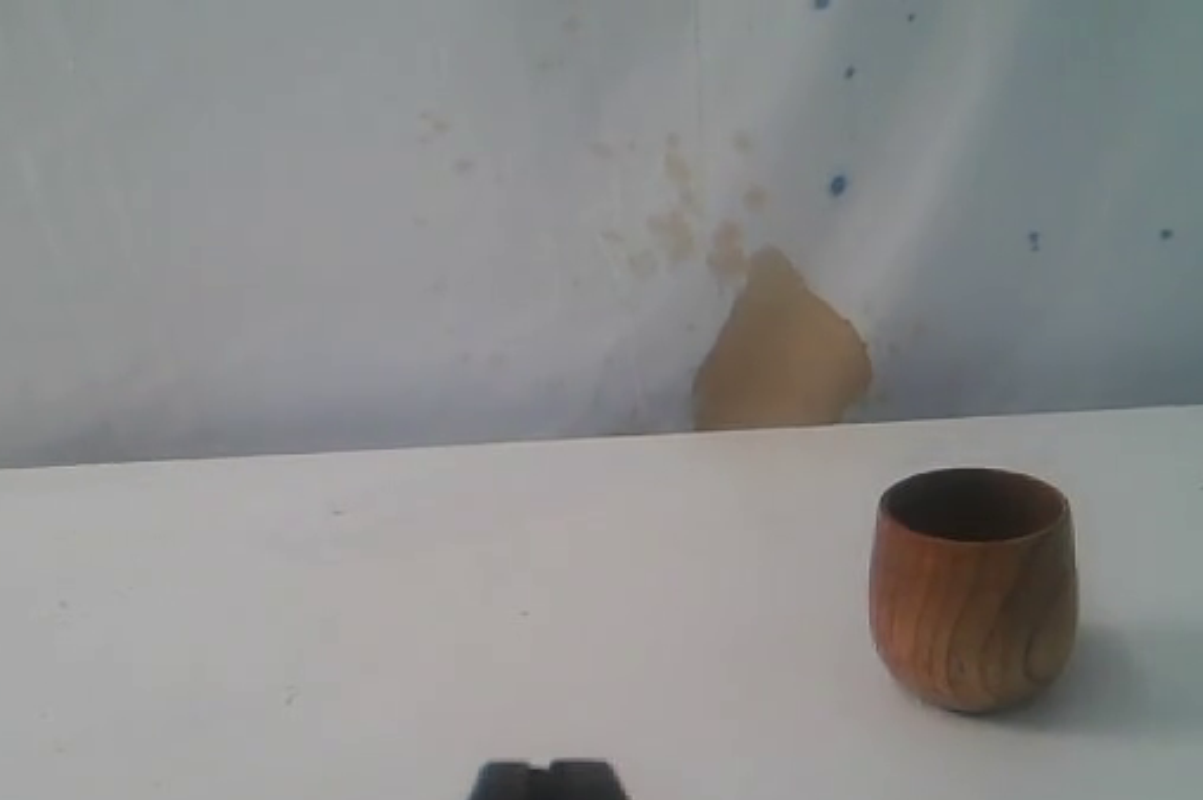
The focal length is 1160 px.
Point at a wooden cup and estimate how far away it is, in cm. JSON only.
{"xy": [974, 569], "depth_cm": 41.3}
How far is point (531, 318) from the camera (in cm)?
77.1
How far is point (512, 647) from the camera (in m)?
0.537
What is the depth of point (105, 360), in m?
0.828
